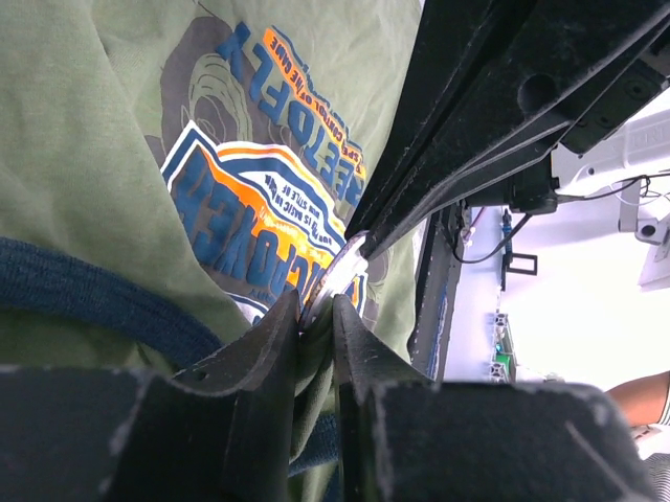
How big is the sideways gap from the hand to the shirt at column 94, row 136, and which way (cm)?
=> Left: 6.3 centimetres.
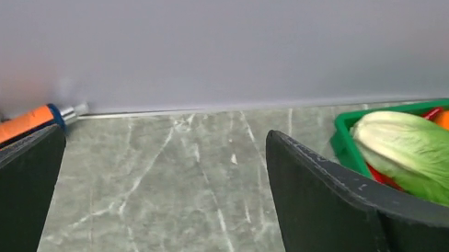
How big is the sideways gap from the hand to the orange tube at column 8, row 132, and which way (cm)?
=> Left: 23.3 centimetres.
